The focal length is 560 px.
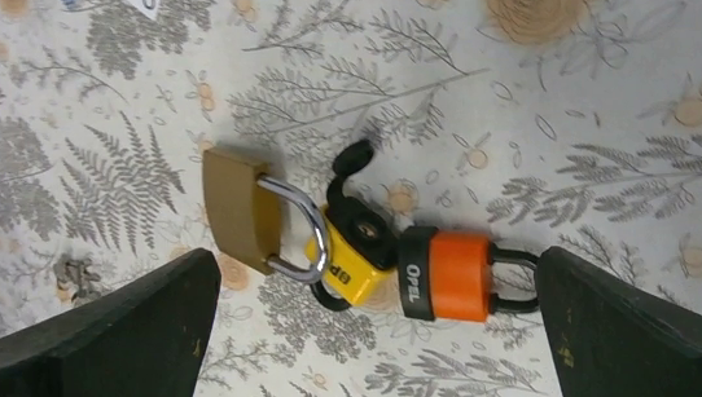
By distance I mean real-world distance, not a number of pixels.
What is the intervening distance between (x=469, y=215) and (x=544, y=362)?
0.273 ft

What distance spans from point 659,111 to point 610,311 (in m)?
0.145

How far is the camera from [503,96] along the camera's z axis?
242mm

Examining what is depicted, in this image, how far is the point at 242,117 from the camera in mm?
325

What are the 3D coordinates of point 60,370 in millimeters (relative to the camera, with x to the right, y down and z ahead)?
(-40, 24, 79)

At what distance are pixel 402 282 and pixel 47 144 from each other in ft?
1.037

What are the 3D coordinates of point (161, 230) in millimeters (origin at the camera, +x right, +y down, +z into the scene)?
(-132, 22, 398)

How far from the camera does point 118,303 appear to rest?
10.4 centimetres

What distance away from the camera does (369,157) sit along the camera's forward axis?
0.921ft

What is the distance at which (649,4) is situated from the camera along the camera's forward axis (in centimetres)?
20.2

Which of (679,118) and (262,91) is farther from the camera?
(262,91)

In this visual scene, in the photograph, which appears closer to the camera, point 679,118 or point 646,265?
point 679,118

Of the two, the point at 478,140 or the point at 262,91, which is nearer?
the point at 478,140

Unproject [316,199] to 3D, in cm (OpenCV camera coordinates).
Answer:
(-1.9, 0.1, 31.6)

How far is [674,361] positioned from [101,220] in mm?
424

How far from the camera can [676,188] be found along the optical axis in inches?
8.54

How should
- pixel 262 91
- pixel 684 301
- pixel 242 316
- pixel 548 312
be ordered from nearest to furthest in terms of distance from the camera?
pixel 548 312
pixel 684 301
pixel 262 91
pixel 242 316

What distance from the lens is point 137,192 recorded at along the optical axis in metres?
0.398

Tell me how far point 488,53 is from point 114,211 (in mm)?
304

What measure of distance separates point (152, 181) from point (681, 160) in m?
0.317

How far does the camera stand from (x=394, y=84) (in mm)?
268

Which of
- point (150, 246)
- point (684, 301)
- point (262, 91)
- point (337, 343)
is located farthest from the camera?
point (150, 246)

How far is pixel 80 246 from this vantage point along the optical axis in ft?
1.508
